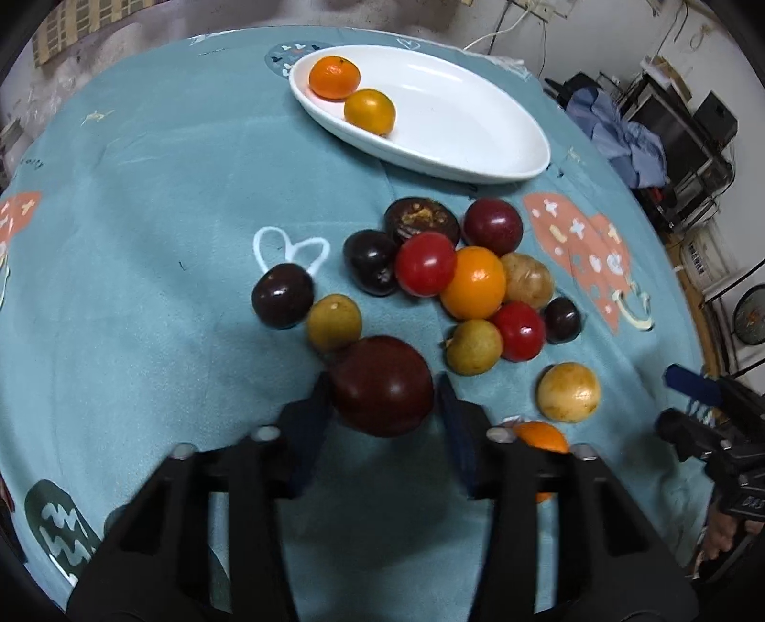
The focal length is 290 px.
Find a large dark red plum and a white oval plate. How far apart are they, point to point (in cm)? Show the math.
Large dark red plum: pixel (381, 385), depth: about 10.0 cm
White oval plate: pixel (478, 143), depth: about 23.8 cm
Difference in the image plane: about 20.3 cm
Depth difference = 23.8 - 10.0 = 13.8 cm
Total distance = sqrt(difference in the image plane^2 + depth difference^2) = sqrt(20.3^2 + 13.8^2) = 24.5 cm
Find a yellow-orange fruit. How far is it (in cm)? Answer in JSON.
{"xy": [369, 112], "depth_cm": 17.4}
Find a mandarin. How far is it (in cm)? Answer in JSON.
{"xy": [333, 76], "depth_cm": 19.1}
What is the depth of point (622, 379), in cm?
17.0
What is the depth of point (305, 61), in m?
0.199
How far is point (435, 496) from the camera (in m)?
0.115
